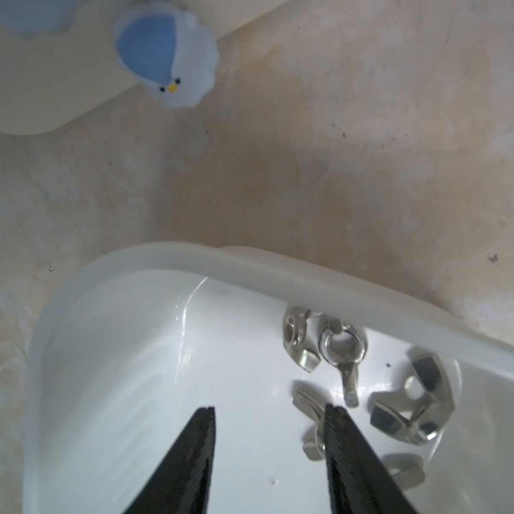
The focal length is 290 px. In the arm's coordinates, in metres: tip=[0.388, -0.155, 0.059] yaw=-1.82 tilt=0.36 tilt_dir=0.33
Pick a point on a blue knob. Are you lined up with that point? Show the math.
Blue knob: pixel (166, 49)
Going straight down, the gripper lands at: (295, 358)
Gap right in the image ≈ -0.032 m
Gap up in the image ≈ 0.107 m
Image right, in the arm's axes = (cos(yaw), sin(yaw)) = (cos(-1.82), sin(-1.82)) = (-0.247, -0.969)
Image up, in the arm's axes = (-sin(yaw), cos(yaw)) = (0.969, -0.247)
Move = gap right × image right + gap up × image up = -0.032 × (-0.247, -0.969) + 0.107 × (0.969, -0.247) = (0.112, 0.005) m
Target = tip + move = (0.388, -0.155) + (0.112, 0.005) = (0.500, -0.150) m
Length of the move = √(0.112² + 0.005²) = 0.112 m
Lined up (within 0.02 m)? 0.112 ≥ 0.02, so no
